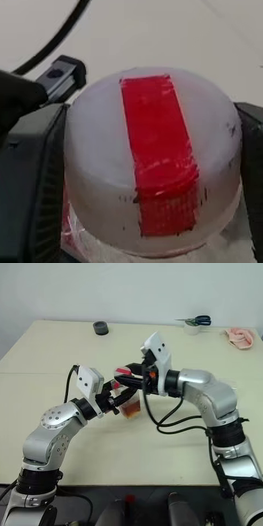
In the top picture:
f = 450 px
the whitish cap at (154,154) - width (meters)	0.03
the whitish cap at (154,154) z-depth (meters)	0.08
